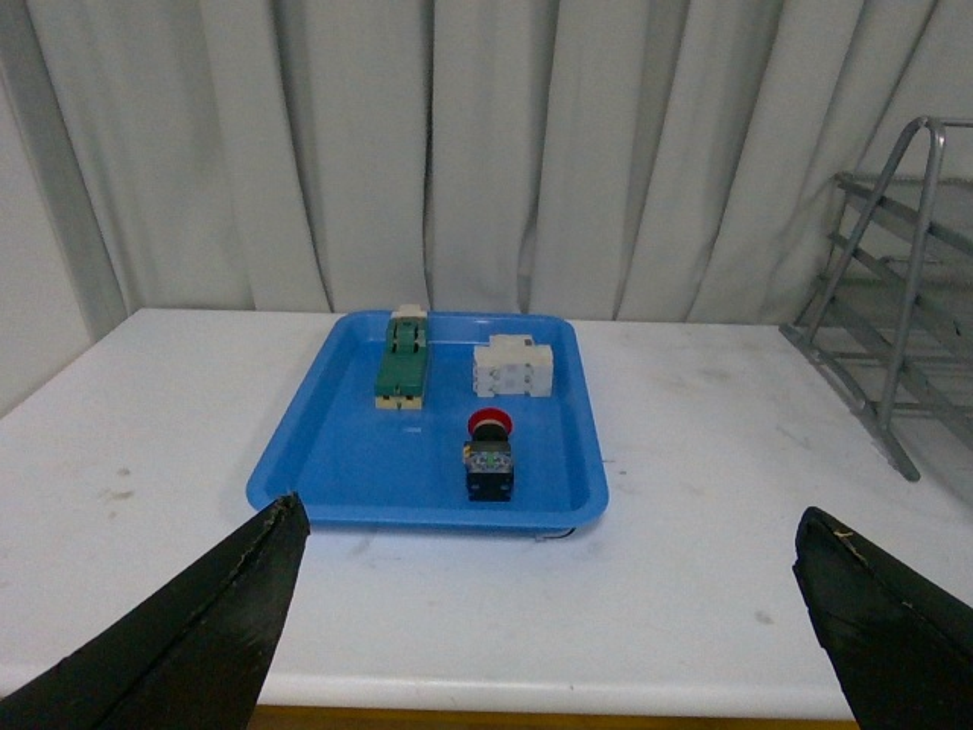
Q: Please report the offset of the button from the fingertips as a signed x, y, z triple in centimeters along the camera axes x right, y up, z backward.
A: [-0.6, -3.9, -37.0]
